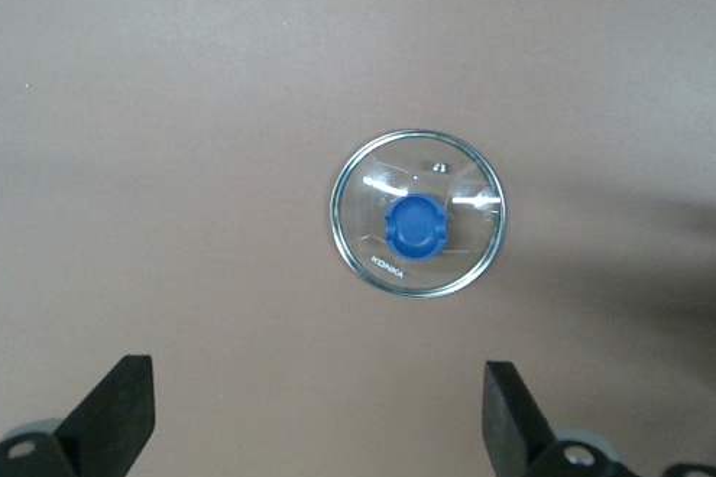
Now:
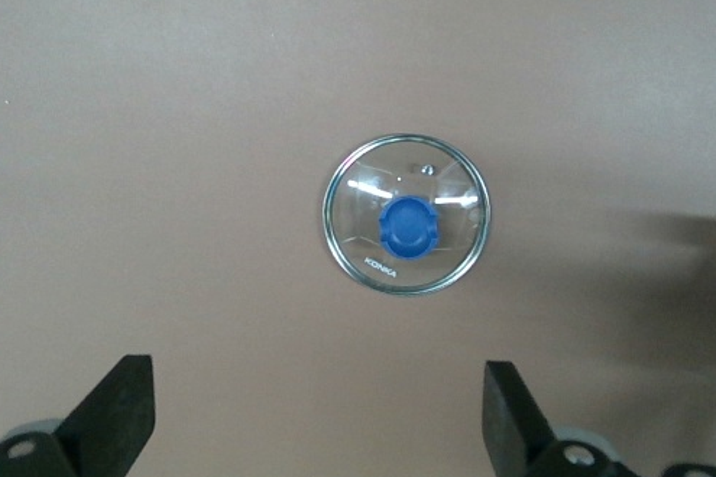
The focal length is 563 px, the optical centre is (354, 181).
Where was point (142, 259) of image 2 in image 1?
[150, 246]
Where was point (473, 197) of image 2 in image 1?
[488, 198]
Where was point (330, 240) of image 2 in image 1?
[338, 237]
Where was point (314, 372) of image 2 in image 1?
[317, 370]
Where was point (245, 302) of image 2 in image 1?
[250, 295]
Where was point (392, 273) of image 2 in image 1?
[399, 274]
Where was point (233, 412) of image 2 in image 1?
[235, 405]
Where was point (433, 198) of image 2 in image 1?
[446, 198]
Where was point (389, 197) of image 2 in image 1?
[399, 194]
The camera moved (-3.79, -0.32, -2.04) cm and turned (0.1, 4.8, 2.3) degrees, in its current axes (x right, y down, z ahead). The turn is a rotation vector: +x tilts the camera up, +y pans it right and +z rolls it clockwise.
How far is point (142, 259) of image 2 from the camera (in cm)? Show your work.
Match in image 1: (150, 246)
Lens distortion: small
With the camera's turn undone = (150, 246) rotated by (-0.1, -4.8, -2.3) degrees = (98, 259)
Parallax in x = 98 - 142 = -44 px
Pixels from centre = 98 - 354 = -256 px
Depth = (focal length * move right - pixels from centre * move ahead) / parallax = (563 * (-3.79) - (-256) * (-2.04)) / (-44) = (-2133.77 - 522.24) / (-44) = -2656.01 / (-44) = 60.4 cm
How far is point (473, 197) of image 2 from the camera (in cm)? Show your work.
Match in image 1: (488, 198)
Lens distortion: small
With the camera's turn undone = (488, 198) rotated by (-0.1, -4.8, -2.3) degrees = (440, 194)
Parallax in x = 440 - 473 = -33 px
Pixels from centre = 440 - 354 = 86 px
Depth = (focal length * move right - pixels from centre * move ahead) / parallax = (563 * (-3.79) - 86 * (-2.04)) / (-33) = (-2133.77 - (-175.44)) / (-33) = -1958.33 / (-33) = 59.3 cm
